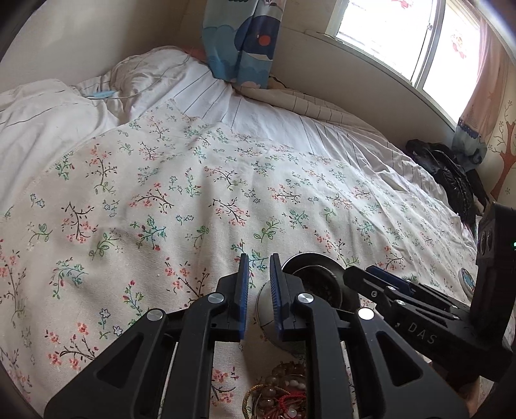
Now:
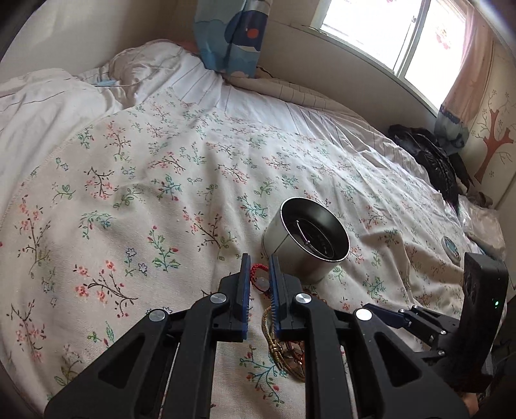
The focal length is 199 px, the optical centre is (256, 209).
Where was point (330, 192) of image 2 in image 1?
[345, 231]
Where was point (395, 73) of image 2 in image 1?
[413, 84]
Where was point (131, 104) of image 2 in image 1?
[126, 119]
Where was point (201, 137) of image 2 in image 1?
[199, 160]
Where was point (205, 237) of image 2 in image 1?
[191, 295]
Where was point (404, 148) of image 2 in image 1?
[422, 166]
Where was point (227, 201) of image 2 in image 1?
[218, 252]
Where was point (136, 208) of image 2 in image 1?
[111, 260]
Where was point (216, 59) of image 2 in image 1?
[226, 68]
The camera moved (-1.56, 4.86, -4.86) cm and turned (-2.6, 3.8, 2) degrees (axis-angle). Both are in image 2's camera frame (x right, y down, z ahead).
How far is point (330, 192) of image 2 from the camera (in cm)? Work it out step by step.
Same point in image 1: (345, 231)
Lens distortion: too large to triangulate
Estimated depth ≈ 35.9 cm
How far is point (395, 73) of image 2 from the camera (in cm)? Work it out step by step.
Same point in image 1: (413, 84)
Lens distortion: too large to triangulate
Estimated depth ≈ 86.9 cm
